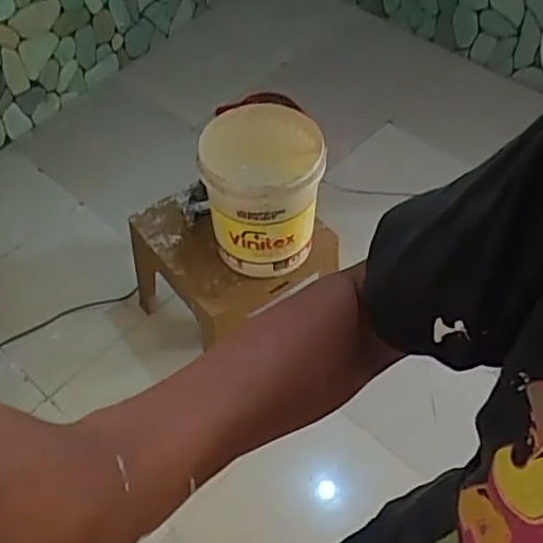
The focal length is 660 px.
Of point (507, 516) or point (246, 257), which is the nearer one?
point (507, 516)

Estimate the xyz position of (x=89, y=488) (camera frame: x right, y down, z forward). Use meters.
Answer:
(-0.068, 0.081, 0.240)

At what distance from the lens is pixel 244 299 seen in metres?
1.817

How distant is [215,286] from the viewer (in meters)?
1.769

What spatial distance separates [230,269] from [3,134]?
1.223 metres

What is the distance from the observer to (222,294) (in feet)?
5.788

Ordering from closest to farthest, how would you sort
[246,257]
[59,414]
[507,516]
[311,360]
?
1. [507,516]
2. [311,360]
3. [246,257]
4. [59,414]

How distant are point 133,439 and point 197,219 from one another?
1682 mm

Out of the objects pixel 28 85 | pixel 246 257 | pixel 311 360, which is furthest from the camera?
pixel 28 85

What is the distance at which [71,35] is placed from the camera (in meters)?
2.637

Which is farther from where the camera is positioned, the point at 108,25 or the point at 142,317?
the point at 108,25

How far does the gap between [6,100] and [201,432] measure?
242.6 centimetres

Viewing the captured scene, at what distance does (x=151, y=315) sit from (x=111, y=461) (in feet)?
6.497

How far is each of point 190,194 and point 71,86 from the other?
3.779 feet

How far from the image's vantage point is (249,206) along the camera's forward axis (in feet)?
5.156

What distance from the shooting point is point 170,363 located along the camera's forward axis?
2.196 m

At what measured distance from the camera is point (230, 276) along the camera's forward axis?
5.943ft

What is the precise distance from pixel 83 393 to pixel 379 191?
1415 mm

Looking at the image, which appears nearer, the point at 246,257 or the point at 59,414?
the point at 246,257

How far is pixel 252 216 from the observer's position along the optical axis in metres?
1.618

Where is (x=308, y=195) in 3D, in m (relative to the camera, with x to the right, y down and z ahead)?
(0.090, -0.186, 1.616)

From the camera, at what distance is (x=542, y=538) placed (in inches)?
12.21

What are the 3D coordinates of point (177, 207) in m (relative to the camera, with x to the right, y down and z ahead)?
(-0.273, -0.187, 1.904)
